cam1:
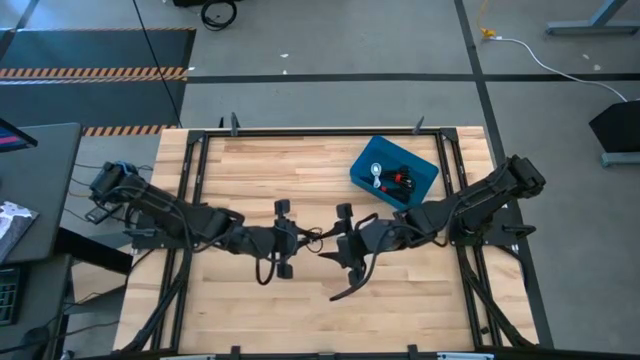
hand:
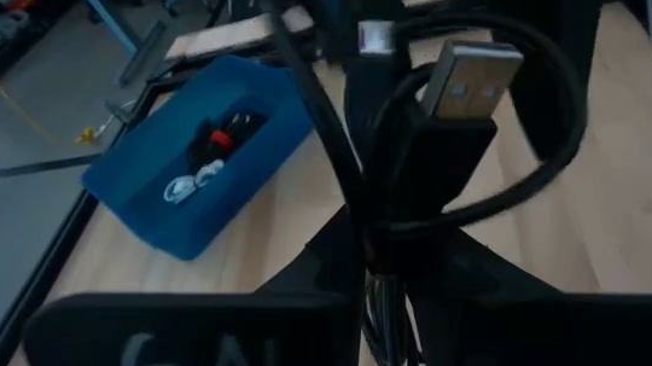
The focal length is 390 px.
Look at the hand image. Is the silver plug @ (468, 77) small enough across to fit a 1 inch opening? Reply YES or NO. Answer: YES
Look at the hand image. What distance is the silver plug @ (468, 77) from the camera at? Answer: It's 2.8 inches away.
